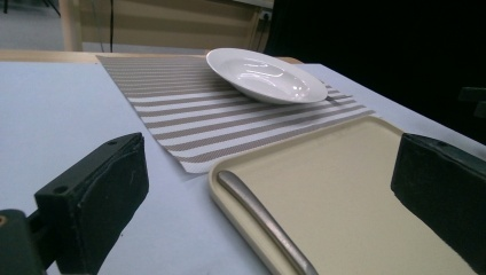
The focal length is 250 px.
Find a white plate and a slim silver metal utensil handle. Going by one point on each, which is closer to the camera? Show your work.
White plate: at (268, 79), depth ≈ 48.3 cm
Slim silver metal utensil handle: at (229, 181), depth ≈ 22.2 cm
Comparison: 22.2 < 48.3
Answer: slim silver metal utensil handle
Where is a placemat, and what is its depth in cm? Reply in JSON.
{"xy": [206, 123], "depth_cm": 30.8}
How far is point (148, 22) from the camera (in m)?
1.473
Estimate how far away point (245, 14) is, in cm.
186.2
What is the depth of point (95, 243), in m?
0.063
